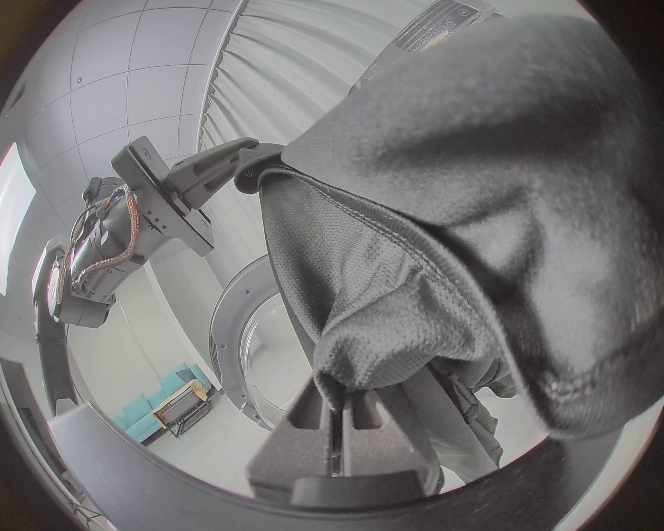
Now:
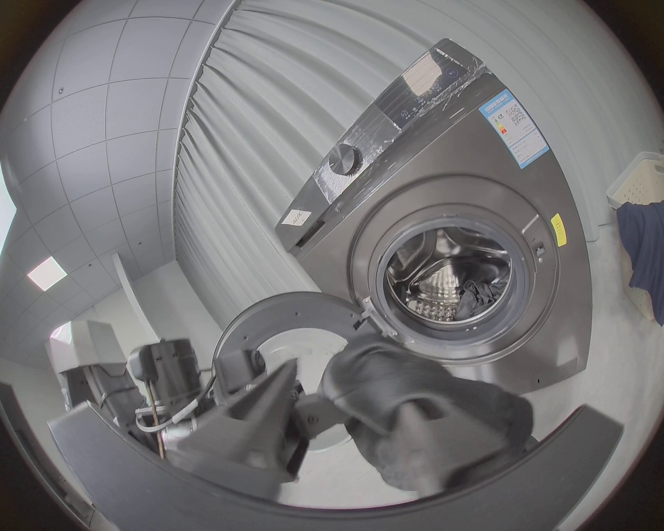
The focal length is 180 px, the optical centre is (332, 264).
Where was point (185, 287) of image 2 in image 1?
[206, 271]
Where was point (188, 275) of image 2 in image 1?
[210, 259]
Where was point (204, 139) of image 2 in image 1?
[225, 121]
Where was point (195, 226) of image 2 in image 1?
[217, 210]
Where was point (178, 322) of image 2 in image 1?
[197, 304]
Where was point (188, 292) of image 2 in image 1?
[209, 276]
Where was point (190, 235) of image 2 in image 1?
[212, 219]
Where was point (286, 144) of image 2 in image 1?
[307, 119]
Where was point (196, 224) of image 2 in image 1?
[218, 207]
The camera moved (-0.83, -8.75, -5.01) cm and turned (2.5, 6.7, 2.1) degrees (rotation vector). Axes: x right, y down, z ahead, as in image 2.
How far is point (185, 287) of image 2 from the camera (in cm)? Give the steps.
Match in image 1: (206, 271)
Lens distortion: too large to triangulate
Depth ≈ 319.8 cm
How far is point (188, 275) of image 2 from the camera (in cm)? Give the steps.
Match in image 1: (210, 259)
Lens distortion: too large to triangulate
Depth ≈ 317.4 cm
